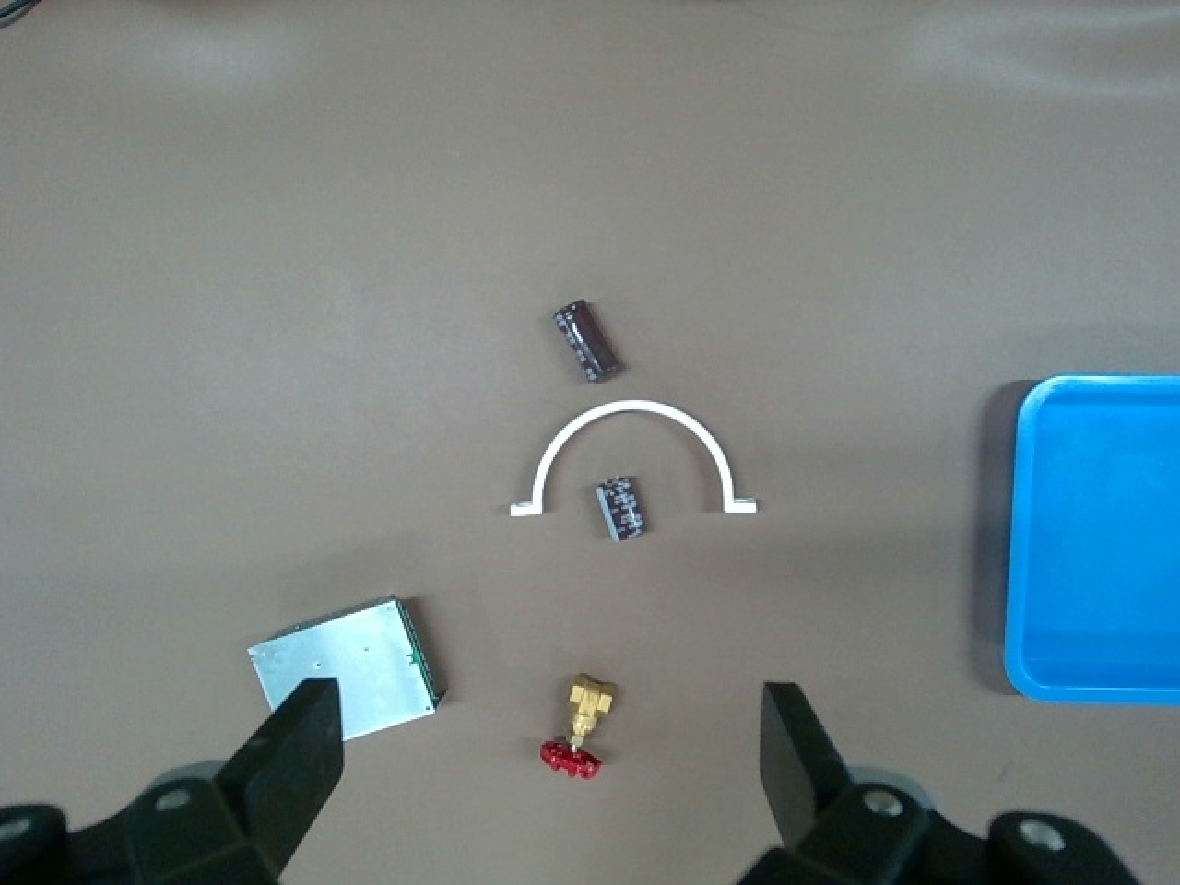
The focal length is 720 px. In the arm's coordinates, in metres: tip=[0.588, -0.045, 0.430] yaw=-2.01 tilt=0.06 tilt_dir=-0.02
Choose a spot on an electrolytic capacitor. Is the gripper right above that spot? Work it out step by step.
Electrolytic capacitor: pixel (579, 327)
Spot straight below the gripper: (597, 505)
Gap right in the image ≈ -0.010 m
Gap up in the image ≈ 0.144 m
Image right, in the arm's axes = (cos(yaw), sin(yaw)) = (cos(-2.01), sin(-2.01)) = (-0.425, -0.905)
Image up, in the arm's axes = (-sin(yaw), cos(yaw)) = (0.905, -0.425)
Move = gap right × image right + gap up × image up = -0.010 × (-0.425, -0.905) + 0.144 × (0.905, -0.425) = (0.135, -0.052) m
Goal = tip + move = (0.588, -0.045) + (0.135, -0.052) = (0.723, -0.097) m
Length of the move = √(0.135² + (-0.052)²) = 0.145 m
Lined up (within 0.02 m)? 0.145 ≥ 0.02, so no
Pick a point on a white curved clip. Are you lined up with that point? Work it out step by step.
White curved clip: pixel (734, 506)
Spot straight below the gripper: (597, 505)
Gap right in the image ≈ 0.110 m
Gap up in the image ≈ 0.000 m
Image right, in the arm's axes = (cos(yaw), sin(yaw)) = (cos(-2.01), sin(-2.01)) = (-0.425, -0.905)
Image up, in the arm's axes = (-sin(yaw), cos(yaw)) = (0.905, -0.425)
Move = gap right × image right + gap up × image up = 0.110 × (-0.425, -0.905) + 0.000 × (0.905, -0.425) = (-0.047, -0.100) m
Goal = tip + move = (0.588, -0.045) + (-0.047, -0.100) = (0.541, -0.145) m
Length of the move = √((-0.047)² + (-0.100)²) = 0.110 m
Lined up (within 0.02 m)? 0.110 ≥ 0.02, so no
